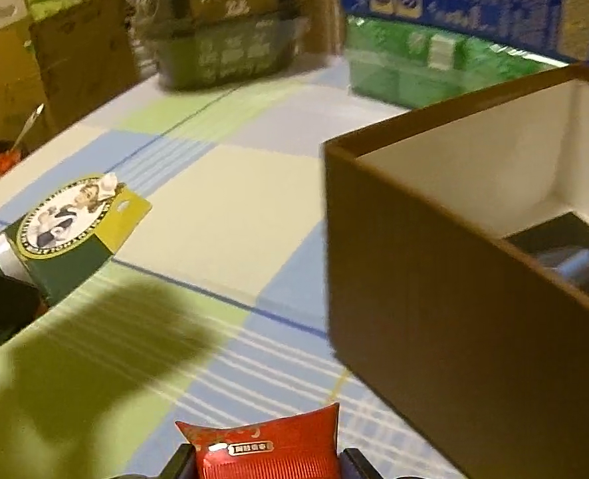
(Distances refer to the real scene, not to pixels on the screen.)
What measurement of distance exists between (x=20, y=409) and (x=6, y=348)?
2.10 inches

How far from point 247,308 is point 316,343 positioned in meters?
0.049

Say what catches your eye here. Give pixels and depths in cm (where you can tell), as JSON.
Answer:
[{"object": "brown box", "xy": [470, 305], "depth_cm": 15.4}, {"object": "pack", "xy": [70, 238]}]

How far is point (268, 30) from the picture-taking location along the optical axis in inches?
21.76

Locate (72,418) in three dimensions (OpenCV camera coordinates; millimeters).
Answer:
(-116, 90, 228)

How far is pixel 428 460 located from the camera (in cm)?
20.3

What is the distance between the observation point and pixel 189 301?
294 millimetres

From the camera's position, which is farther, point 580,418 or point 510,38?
point 510,38

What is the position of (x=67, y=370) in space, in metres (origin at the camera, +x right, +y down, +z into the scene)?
(-0.129, 0.071, 0.253)

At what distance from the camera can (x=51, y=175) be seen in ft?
1.448

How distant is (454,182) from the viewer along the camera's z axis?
25.4 cm

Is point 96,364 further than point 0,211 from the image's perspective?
No

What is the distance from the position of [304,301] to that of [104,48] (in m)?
1.130

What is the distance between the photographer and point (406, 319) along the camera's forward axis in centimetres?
18.6

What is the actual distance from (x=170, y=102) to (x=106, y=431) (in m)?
0.417

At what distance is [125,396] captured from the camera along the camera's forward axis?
0.784 ft

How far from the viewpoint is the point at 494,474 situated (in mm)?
173

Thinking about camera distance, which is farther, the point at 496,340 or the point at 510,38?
the point at 510,38
